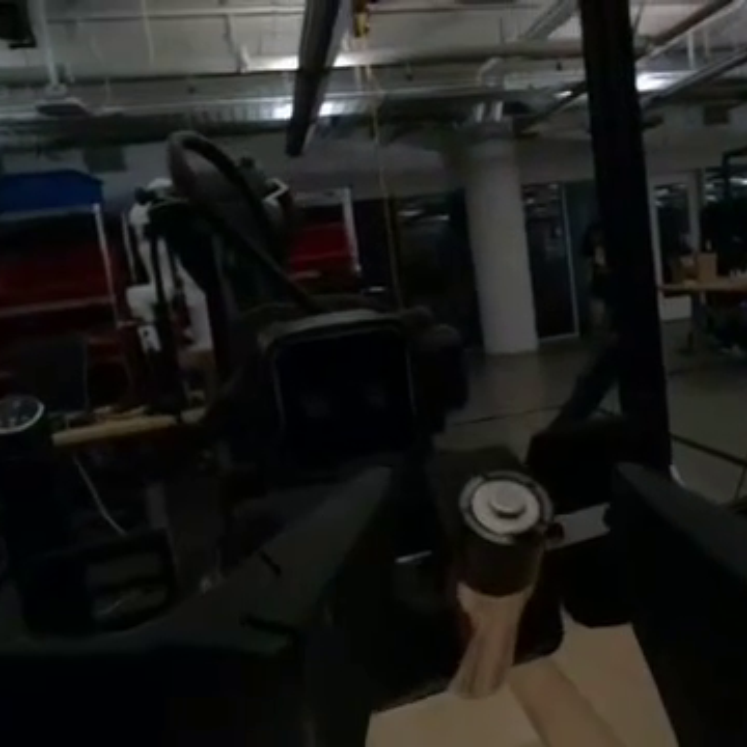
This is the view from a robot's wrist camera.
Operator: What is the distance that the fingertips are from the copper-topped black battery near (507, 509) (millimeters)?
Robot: approx 20 millimeters
